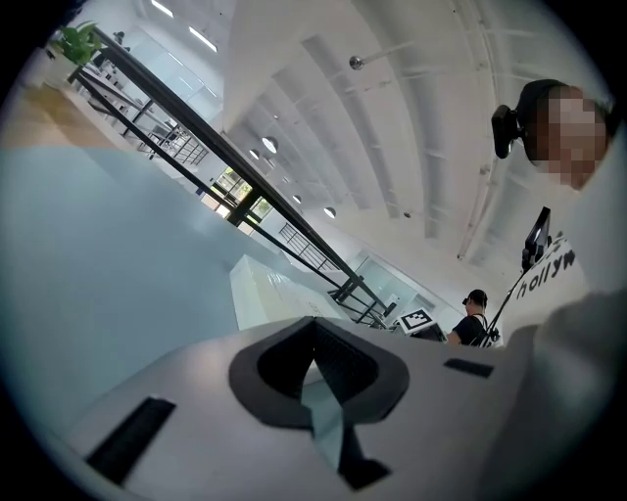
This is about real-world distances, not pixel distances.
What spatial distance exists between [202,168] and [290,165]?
3.41m

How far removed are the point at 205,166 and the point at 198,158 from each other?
1.782 feet

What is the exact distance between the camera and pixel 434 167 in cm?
216.3

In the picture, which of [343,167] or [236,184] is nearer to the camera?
[343,167]

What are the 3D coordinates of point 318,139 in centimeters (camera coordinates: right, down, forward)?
(11.3, -288.2, 341.0)

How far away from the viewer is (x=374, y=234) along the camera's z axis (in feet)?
15.37

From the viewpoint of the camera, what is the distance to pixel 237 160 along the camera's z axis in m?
0.61

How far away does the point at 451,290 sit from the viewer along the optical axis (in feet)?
10.69

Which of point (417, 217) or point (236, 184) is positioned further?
point (236, 184)

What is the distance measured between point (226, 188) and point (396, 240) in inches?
254.00

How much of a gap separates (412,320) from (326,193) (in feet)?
18.27

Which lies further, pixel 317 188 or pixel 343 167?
pixel 317 188

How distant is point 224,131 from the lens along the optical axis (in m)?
4.11

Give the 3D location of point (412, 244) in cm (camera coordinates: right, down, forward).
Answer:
(302.4, -12.4, 408.7)

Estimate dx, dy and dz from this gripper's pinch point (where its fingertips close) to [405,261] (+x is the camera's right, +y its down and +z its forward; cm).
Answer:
(274.2, 36.1, 399.2)

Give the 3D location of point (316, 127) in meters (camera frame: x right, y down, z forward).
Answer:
(0.058, -2.999, 3.090)

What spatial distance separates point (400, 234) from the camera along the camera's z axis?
4.31 metres

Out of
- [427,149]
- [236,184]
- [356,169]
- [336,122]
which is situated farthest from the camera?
[236,184]

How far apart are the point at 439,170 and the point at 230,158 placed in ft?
10.91

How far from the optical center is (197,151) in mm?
3479

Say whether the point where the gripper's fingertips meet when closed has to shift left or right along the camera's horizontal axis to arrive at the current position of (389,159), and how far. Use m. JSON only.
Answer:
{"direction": "right", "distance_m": 1.629}

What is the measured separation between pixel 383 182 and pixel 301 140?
259.2 cm

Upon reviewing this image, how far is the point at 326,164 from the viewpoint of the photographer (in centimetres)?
411.6

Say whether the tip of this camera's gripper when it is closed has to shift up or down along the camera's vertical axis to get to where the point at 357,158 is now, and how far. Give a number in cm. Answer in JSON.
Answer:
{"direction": "up", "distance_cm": 230.7}

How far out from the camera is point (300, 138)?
3.65 metres

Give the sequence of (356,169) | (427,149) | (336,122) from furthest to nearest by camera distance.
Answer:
1. (356,169)
2. (336,122)
3. (427,149)

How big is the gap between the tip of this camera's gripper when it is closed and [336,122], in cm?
390.9
